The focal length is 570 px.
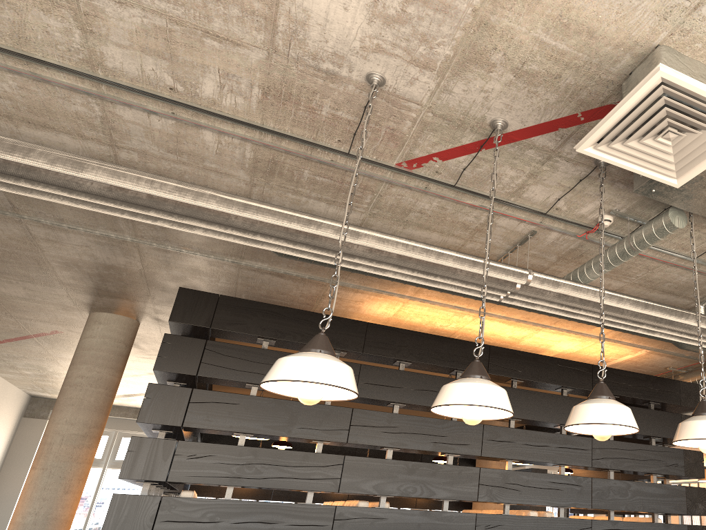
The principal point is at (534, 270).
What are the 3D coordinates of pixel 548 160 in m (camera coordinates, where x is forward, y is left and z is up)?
(3.39, -0.08, 0.65)

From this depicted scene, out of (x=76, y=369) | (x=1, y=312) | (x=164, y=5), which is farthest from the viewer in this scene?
(x=1, y=312)

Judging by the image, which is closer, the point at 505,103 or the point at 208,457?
the point at 505,103

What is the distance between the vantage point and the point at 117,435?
1277 centimetres

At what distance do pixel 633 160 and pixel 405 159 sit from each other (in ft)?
4.79

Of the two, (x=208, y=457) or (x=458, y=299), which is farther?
(x=458, y=299)

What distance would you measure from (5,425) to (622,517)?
38.9 ft

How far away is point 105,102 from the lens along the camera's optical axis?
3.08 m

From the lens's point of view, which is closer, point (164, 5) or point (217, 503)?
point (164, 5)

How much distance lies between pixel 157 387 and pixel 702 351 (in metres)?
3.94

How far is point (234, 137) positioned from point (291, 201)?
71 cm

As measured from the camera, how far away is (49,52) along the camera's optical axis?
2753mm

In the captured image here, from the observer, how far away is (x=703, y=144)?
257cm

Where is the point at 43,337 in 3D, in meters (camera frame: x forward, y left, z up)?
(7.55, 6.47, -0.87)

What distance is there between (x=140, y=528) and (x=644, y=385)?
4.71m

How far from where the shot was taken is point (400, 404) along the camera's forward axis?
5.17m

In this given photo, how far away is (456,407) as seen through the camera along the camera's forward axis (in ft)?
8.55

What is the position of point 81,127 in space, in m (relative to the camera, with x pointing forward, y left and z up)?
(3.29, 2.60, 0.82)

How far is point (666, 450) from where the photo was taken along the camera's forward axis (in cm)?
630

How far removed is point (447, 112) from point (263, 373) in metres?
2.91

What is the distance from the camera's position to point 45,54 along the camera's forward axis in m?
2.77

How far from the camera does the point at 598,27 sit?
97.3 inches

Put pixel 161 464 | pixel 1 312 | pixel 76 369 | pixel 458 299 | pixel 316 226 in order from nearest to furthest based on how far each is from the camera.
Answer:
pixel 316 226
pixel 161 464
pixel 458 299
pixel 76 369
pixel 1 312
